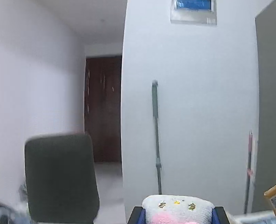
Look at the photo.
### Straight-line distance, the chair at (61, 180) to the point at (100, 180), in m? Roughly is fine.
2.4

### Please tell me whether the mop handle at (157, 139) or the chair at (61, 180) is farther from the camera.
mop handle

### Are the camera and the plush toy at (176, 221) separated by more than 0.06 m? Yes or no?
Yes

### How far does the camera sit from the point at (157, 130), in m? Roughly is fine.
1.4

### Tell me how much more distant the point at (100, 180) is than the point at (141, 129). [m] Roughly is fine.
1.8

